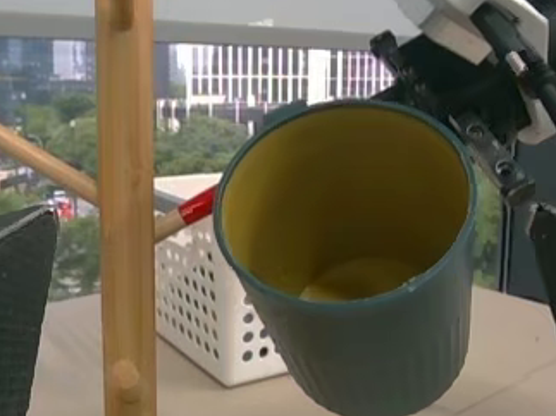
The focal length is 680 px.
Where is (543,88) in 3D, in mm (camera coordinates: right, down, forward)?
(86, -39, 225)

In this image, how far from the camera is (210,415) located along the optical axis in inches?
18.77

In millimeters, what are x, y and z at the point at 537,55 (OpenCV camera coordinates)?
(83, -49, 223)

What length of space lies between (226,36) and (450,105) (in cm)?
61.2

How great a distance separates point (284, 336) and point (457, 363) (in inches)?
2.75

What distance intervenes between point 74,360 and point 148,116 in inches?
14.69

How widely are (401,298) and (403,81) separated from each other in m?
0.117

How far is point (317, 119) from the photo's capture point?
0.221m

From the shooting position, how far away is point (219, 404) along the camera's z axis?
495mm

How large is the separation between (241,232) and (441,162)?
66 mm

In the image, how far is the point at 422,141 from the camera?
8.31 inches

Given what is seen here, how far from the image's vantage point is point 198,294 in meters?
0.529

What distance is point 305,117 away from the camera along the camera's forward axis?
0.721 ft

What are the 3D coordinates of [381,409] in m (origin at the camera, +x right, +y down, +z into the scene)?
(0.035, 0.070, 0.240)

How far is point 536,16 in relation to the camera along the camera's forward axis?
0.731 feet

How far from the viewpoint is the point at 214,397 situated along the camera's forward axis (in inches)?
19.83

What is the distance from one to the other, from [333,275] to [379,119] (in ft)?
0.236

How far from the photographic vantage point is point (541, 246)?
99mm

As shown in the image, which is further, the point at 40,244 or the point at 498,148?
the point at 498,148
